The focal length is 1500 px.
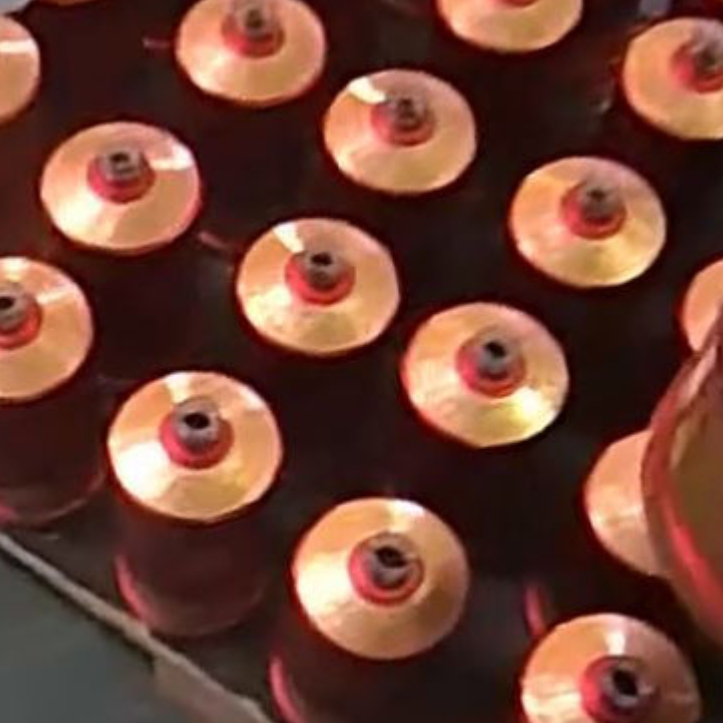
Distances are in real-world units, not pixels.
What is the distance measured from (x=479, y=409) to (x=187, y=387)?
15.6cm

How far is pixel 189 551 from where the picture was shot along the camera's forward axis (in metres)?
0.88

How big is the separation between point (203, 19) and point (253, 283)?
181 mm

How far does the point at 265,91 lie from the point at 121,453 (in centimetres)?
26.2

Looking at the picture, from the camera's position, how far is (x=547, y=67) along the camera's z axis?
1.05m

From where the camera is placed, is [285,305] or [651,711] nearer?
[651,711]

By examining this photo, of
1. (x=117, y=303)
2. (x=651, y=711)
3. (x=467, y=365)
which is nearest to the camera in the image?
(x=651, y=711)

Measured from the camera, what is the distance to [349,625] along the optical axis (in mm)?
738

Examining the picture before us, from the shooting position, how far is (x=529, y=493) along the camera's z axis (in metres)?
0.97

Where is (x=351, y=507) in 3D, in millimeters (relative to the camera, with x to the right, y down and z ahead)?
(-5, 75, 762)

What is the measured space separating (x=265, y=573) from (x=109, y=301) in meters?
0.23

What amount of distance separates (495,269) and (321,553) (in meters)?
0.30

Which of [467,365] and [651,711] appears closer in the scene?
[651,711]

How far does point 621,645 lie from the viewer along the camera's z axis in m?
0.73

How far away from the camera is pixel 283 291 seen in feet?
2.68

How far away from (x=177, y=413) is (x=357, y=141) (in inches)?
8.70

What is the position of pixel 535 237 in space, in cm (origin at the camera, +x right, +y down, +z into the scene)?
(9.9, -7.0, 87.0)

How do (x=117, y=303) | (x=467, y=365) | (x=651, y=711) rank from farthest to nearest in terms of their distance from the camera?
(x=117, y=303) > (x=467, y=365) > (x=651, y=711)

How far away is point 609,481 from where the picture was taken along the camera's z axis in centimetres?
79.0

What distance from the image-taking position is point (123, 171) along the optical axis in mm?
834

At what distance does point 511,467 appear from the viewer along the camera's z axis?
38.16 inches

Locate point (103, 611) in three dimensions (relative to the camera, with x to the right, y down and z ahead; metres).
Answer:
(-0.158, 0.152, 0.898)
